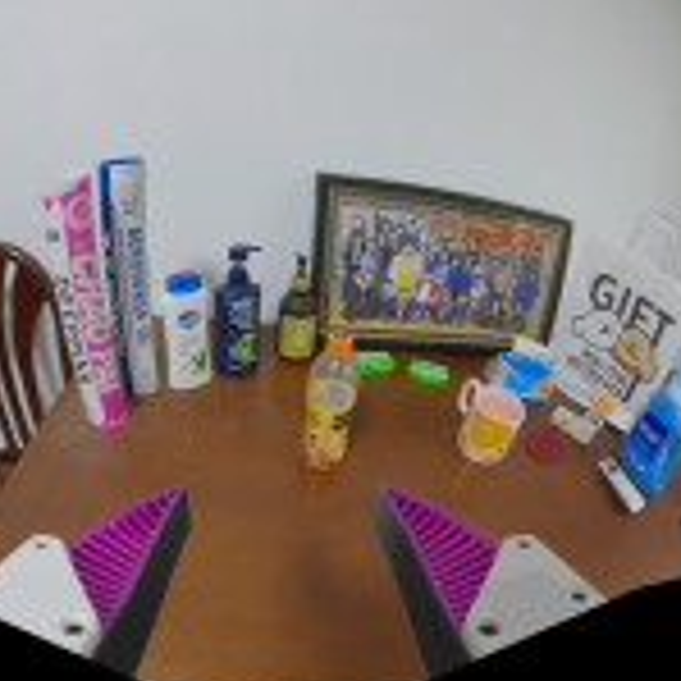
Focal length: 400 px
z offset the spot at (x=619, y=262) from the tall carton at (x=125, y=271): 155 mm.
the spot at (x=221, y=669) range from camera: 286 mm.
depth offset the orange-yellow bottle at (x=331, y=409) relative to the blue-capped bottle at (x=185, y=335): -112 mm.
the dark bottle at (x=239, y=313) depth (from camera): 648 mm.
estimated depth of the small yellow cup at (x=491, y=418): 573 mm.
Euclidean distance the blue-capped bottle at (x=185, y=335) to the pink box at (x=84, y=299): 198 mm.
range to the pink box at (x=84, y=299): 433 mm.
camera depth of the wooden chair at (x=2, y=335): 679 mm.
